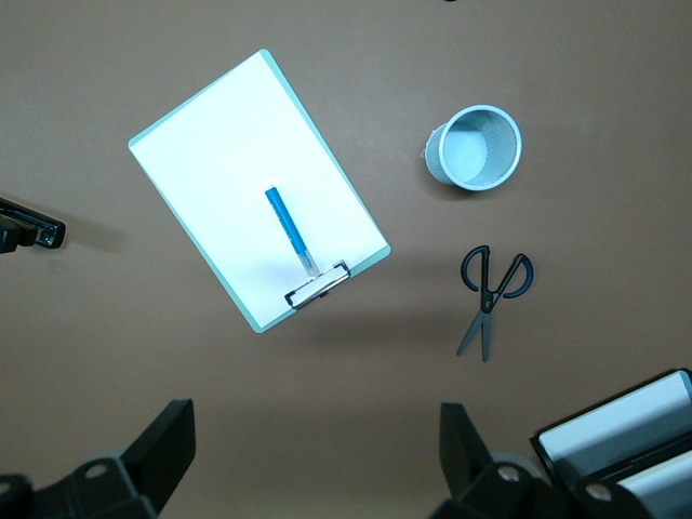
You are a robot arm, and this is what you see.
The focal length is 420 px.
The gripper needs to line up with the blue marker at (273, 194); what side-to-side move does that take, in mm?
83 millimeters left

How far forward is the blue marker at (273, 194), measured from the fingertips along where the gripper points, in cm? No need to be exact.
roughly 39 centimeters

